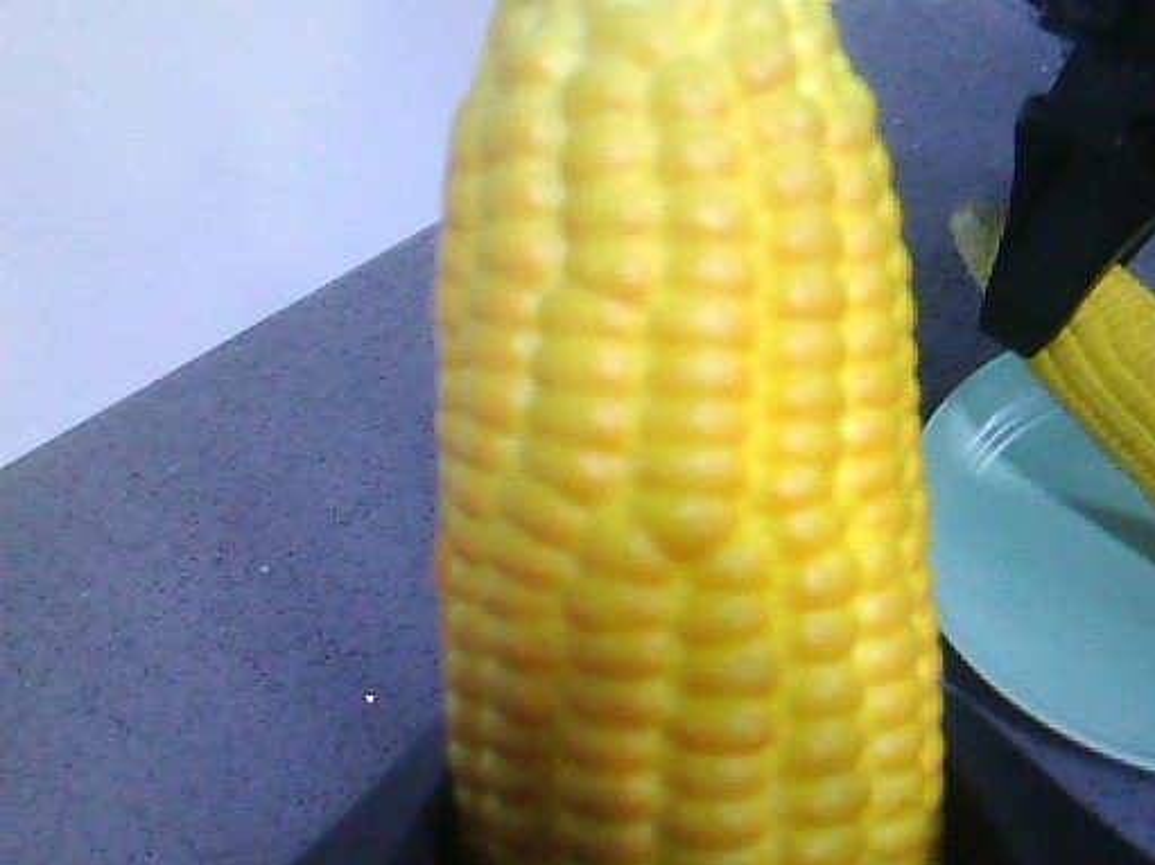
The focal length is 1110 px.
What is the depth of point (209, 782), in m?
0.407
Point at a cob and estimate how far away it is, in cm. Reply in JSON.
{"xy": [690, 633], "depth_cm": 8.7}
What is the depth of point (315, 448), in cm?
51.1
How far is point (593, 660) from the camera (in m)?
0.088
